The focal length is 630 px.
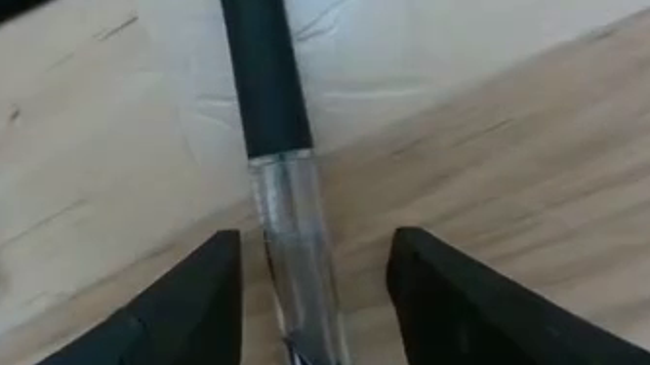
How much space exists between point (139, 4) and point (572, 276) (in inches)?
3.43

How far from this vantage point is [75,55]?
0.109m

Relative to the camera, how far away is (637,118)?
108mm

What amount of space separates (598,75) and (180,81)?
7.0 cm

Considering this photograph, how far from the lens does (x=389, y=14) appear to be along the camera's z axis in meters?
0.107

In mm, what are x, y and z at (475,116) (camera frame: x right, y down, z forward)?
(25, -11, 108)

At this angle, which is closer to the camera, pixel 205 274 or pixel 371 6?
pixel 205 274

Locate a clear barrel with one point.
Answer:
(299, 244)

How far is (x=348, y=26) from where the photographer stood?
108 mm

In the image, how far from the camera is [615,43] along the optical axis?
10.7cm

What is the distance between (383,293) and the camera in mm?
110

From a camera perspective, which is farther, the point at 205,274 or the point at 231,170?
the point at 231,170

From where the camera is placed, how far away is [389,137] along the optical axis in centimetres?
10.9

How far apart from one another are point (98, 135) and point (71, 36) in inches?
0.73

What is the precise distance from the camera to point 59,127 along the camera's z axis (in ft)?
0.359

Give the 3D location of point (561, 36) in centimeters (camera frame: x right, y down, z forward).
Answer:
(3.9, -2.4, 10.7)

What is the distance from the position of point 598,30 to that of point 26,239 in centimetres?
10.5
